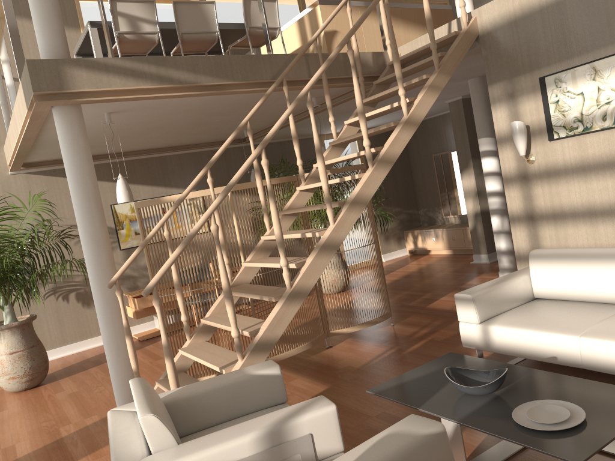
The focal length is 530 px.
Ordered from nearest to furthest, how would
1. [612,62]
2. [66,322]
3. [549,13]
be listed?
[612,62] < [549,13] < [66,322]

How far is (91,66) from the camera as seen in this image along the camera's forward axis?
12.6 feet

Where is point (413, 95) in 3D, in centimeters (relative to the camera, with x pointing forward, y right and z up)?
(652, 130, 166)

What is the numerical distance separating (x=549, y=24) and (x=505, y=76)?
509mm

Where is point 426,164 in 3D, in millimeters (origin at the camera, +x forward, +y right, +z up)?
(9763, 2185, 1216)

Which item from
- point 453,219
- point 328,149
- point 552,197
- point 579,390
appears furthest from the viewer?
point 453,219

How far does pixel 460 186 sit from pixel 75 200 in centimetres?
687

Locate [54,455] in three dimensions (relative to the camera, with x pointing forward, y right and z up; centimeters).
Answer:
(370, -176, -156)

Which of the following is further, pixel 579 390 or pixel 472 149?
pixel 472 149

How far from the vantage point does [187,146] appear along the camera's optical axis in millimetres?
7730

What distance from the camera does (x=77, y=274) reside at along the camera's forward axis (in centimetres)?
694

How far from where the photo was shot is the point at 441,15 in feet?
23.6

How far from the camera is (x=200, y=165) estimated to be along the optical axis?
25.9 ft

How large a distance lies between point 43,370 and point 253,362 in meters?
3.42

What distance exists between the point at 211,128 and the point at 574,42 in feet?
13.7

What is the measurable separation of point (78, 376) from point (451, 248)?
5944 mm

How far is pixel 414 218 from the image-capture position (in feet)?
33.1

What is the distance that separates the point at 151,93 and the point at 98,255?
1.29 meters

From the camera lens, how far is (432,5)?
7118 millimetres

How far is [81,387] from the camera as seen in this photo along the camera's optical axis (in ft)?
17.2

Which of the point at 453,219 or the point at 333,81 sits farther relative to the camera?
the point at 453,219

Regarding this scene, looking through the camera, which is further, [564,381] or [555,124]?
[555,124]

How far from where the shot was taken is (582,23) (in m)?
3.73
